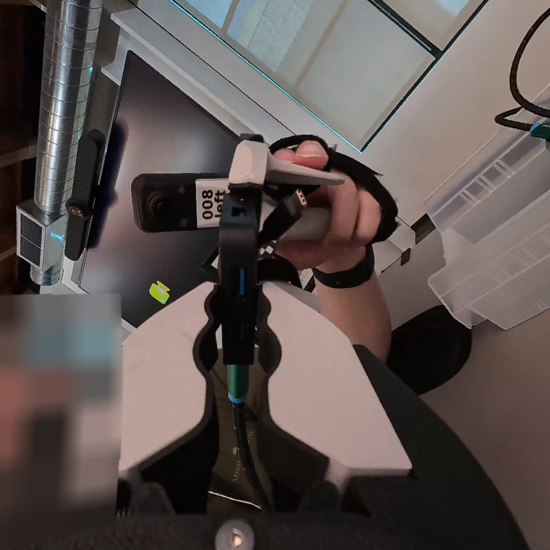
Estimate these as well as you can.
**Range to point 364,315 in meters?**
0.39 meters.

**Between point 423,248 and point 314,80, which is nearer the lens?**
The nearer one is point 423,248.

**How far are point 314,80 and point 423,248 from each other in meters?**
~2.43 meters

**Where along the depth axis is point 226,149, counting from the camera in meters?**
The depth is 1.50 meters.

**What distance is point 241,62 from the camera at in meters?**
Close to 2.71 meters.

